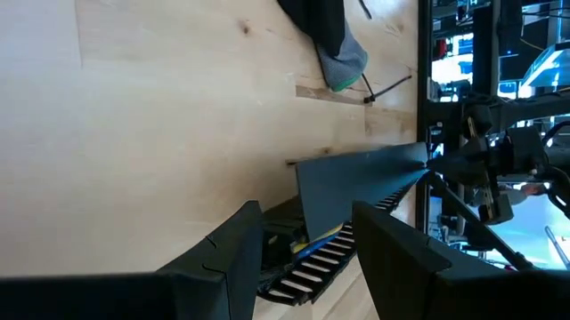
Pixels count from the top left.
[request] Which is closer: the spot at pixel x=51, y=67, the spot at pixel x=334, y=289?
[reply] the spot at pixel x=51, y=67
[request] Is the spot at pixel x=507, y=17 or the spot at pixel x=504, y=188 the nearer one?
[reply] the spot at pixel x=504, y=188
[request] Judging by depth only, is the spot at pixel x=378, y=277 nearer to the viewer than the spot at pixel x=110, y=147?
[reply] yes
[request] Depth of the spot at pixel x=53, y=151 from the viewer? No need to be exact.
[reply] 11 cm
